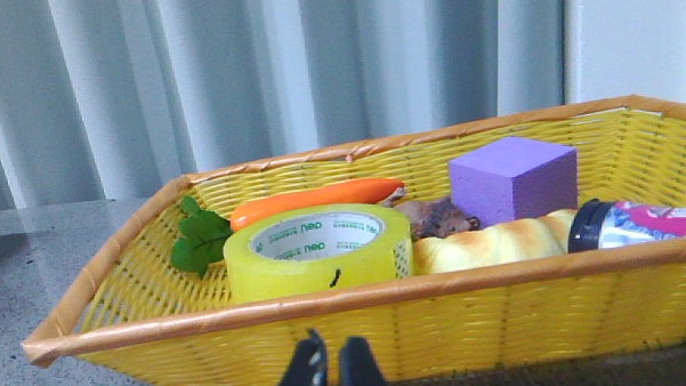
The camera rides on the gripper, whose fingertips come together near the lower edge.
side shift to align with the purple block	5in to the right
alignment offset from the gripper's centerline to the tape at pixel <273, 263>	1in to the left; 2in down
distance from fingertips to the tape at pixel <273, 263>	7in
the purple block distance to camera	14in
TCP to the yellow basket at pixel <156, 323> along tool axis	4in
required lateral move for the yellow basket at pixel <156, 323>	left
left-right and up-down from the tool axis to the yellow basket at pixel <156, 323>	3in to the left; 2in down
